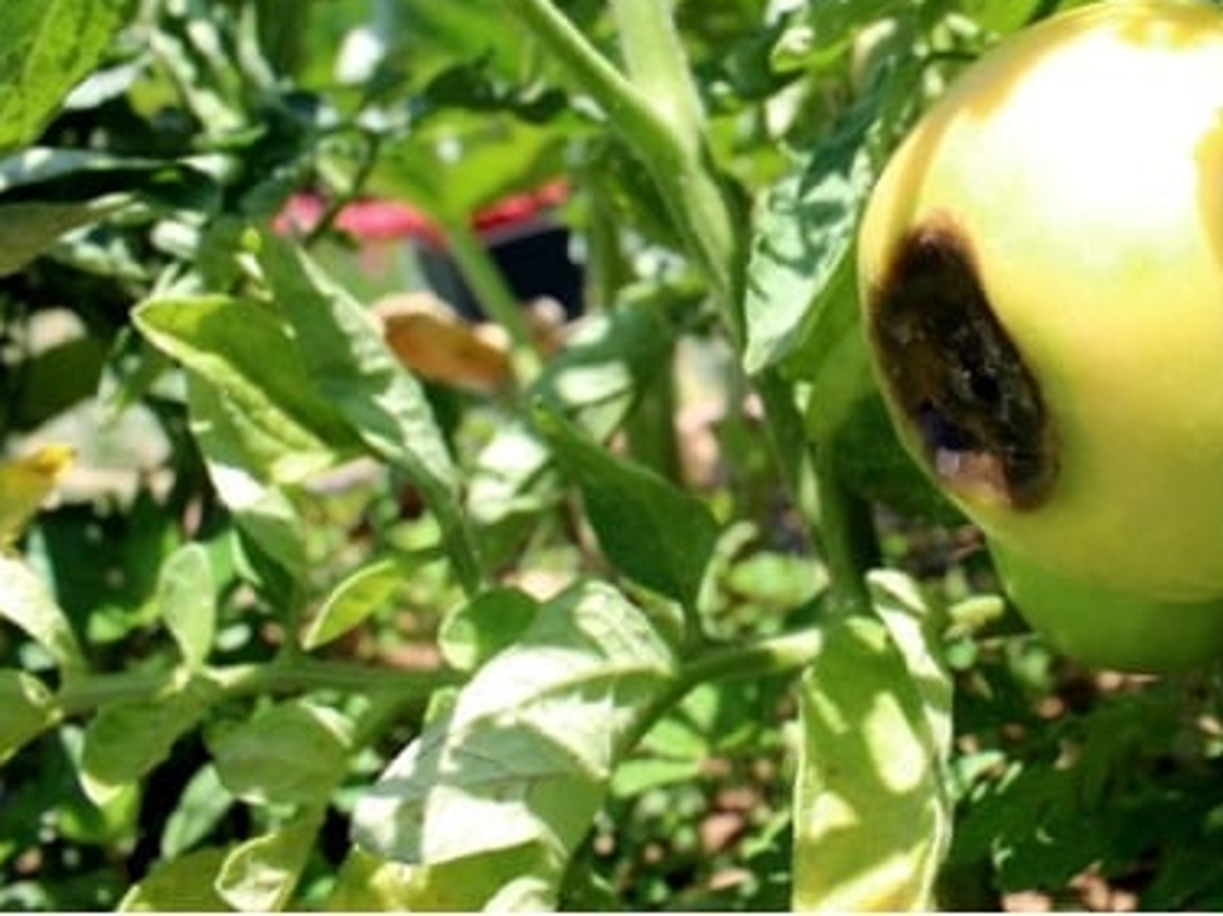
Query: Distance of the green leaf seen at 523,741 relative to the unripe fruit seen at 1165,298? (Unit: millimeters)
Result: Around 115 mm.
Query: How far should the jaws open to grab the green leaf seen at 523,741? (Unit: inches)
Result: Just about 1 in.
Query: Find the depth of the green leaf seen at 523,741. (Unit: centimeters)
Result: Somewhere near 44 cm.
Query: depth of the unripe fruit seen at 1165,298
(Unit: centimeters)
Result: The unripe fruit seen at 1165,298 sits about 38 cm away.
